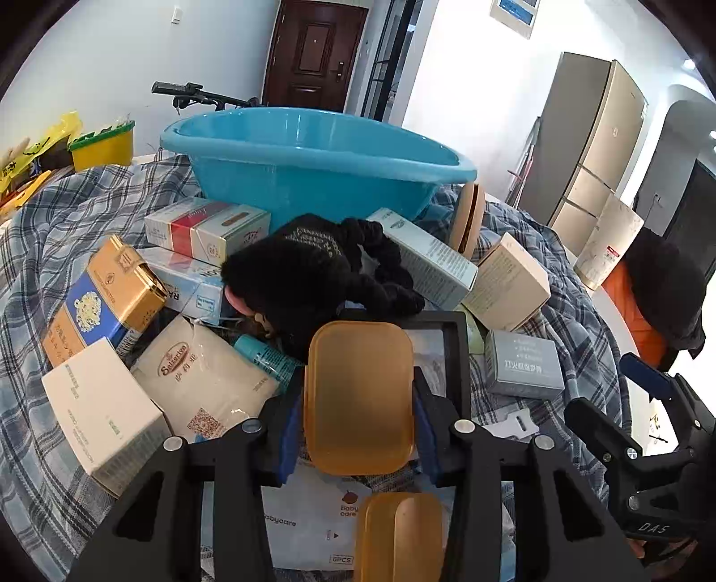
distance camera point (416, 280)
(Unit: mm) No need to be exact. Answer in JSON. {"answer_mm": 172}
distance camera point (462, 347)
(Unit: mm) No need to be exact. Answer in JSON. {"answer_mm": 138}
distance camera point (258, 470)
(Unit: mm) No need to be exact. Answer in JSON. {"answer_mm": 62}
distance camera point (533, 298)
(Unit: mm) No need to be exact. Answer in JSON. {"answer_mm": 172}
